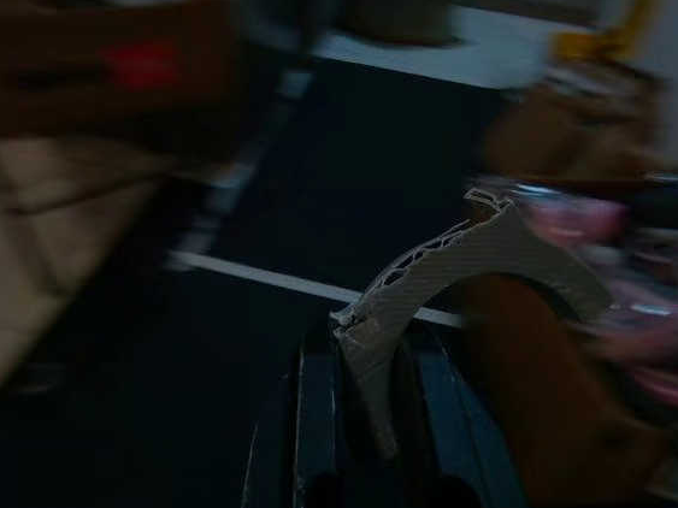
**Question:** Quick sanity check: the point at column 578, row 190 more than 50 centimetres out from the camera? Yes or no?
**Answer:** yes

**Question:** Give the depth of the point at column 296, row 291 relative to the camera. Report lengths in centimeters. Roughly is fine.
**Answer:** 108 centimetres

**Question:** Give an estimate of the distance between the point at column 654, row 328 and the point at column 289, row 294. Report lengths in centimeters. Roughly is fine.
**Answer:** 67 centimetres

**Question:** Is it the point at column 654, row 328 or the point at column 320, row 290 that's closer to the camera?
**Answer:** the point at column 654, row 328

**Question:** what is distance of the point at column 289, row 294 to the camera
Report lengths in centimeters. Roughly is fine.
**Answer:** 108 centimetres

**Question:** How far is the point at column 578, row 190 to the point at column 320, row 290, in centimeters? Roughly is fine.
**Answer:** 55 centimetres

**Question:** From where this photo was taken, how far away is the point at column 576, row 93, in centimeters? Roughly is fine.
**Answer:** 121 centimetres

